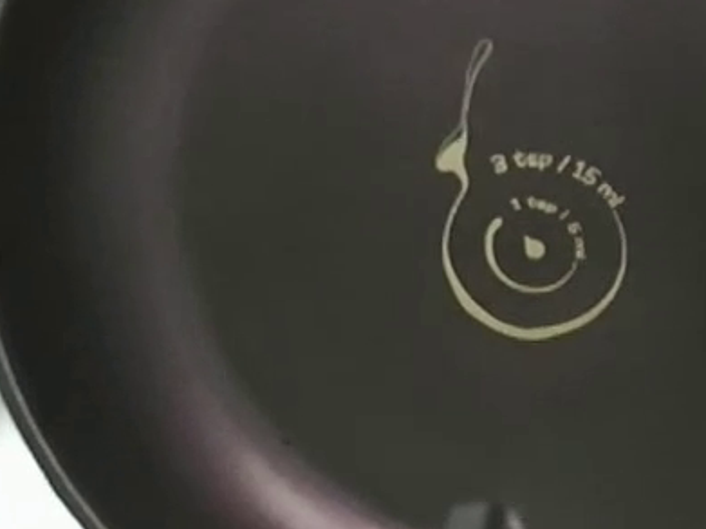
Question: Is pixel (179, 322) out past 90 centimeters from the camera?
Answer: no

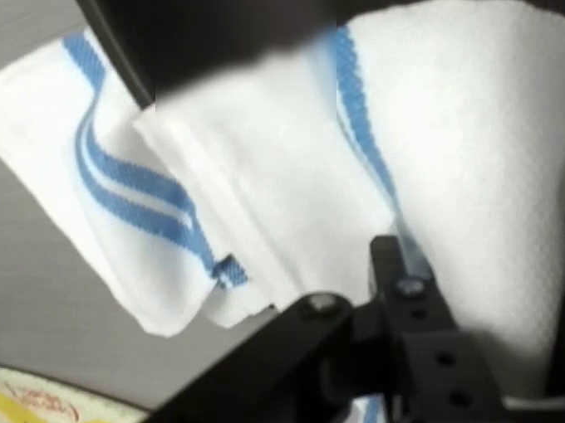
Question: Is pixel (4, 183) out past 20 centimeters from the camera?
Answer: yes

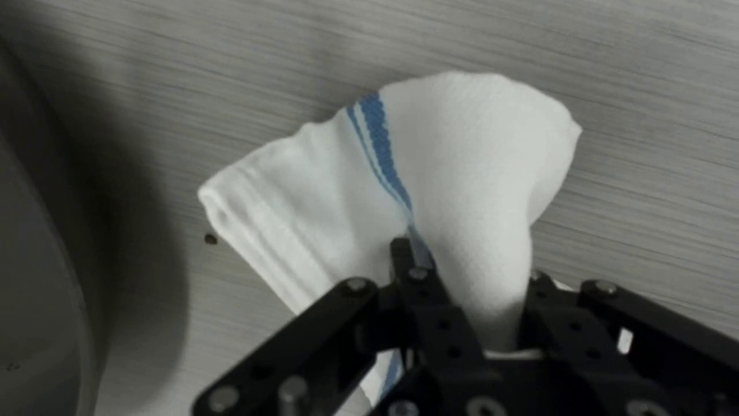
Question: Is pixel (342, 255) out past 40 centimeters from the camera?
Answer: no

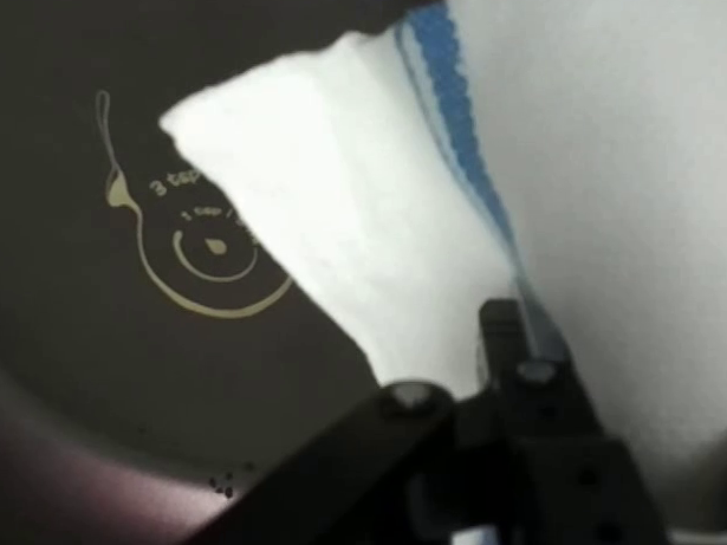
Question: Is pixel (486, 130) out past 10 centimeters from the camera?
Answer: yes

